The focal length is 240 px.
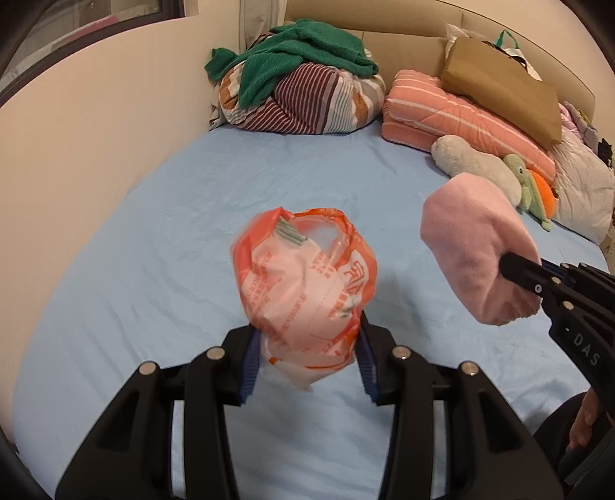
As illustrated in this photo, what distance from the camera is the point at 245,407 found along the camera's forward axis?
0.235 m

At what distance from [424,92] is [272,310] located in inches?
27.27

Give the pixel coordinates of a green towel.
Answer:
[314, 46]

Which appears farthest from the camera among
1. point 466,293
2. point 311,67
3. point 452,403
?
point 311,67

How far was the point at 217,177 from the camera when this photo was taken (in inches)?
21.04

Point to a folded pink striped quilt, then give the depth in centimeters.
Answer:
[461,112], 46.6 centimeters

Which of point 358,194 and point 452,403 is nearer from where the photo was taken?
point 452,403

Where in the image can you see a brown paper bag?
(504, 84)

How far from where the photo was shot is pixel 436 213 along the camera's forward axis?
0.506 feet

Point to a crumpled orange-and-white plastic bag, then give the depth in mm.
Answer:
(303, 289), 87 mm

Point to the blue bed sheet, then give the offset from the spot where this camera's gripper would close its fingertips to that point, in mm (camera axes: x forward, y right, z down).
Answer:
[153,239], offset (281, -322, -58)

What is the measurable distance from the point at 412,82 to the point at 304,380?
748 mm

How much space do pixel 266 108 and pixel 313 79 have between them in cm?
18.0

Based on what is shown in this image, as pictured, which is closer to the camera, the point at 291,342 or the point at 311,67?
the point at 291,342

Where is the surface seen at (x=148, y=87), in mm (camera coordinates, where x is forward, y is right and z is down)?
(447, -477, -484)

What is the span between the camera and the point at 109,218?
0.470 m

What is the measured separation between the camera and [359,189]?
489mm

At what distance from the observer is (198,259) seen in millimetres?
378

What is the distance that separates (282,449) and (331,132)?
77.8cm

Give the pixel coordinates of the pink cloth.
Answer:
(477,250)

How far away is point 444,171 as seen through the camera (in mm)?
539

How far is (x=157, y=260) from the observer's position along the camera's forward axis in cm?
37.6

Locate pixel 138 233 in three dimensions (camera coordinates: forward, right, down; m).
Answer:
(0.425, -0.379, -0.038)
